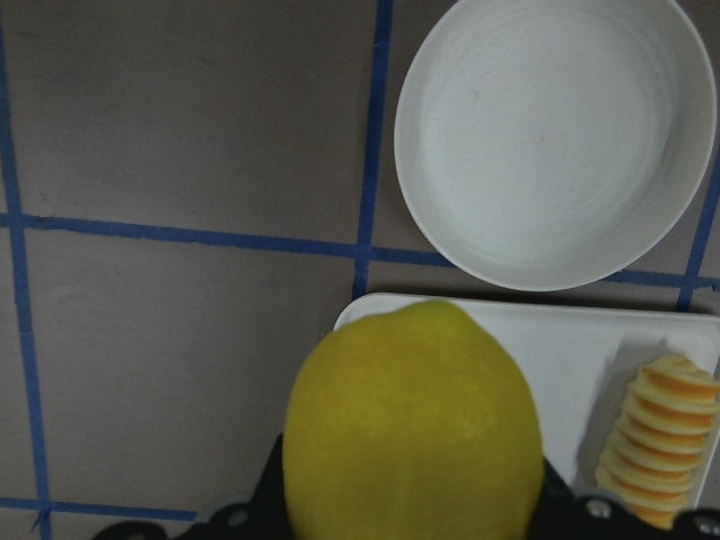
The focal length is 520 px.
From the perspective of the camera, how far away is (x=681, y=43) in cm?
31.3

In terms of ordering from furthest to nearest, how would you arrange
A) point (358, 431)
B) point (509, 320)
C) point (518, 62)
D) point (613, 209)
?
point (509, 320) > point (613, 209) > point (518, 62) > point (358, 431)

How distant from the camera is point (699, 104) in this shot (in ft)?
1.063

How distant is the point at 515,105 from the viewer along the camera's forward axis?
0.336 m

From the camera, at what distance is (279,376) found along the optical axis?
39.4 cm

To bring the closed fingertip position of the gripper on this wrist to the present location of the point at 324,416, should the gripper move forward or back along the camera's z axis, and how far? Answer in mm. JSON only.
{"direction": "back", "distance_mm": 30}

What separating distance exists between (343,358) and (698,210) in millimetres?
335

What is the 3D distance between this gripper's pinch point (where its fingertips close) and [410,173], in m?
0.210

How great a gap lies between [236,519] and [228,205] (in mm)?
272

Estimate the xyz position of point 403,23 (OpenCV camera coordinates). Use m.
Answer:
(0.025, -0.153, 0.323)

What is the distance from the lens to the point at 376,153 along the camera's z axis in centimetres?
34.7

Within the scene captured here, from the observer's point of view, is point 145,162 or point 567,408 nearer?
point 145,162

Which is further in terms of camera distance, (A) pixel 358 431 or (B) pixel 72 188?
(B) pixel 72 188

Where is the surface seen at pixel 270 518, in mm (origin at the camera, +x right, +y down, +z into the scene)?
(-20, 53, 112)

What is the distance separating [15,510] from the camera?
426 mm

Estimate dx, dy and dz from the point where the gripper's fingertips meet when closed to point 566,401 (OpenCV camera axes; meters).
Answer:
(0.145, 0.043, 0.243)

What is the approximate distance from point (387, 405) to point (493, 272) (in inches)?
9.53

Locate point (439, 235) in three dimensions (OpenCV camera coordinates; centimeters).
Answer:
(5.0, -2.3, 34.3)

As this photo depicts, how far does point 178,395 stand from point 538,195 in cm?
30.0

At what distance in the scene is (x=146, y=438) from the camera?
0.408 meters

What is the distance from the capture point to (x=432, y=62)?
317mm

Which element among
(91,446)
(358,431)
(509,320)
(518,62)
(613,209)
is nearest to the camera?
(358,431)

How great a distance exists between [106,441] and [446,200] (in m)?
0.319

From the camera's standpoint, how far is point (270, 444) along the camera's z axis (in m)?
0.413

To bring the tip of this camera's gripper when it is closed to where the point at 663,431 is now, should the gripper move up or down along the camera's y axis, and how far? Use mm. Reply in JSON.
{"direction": "down", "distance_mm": 55}

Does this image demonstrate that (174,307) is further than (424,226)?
Yes

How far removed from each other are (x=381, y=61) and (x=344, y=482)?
10.83 inches
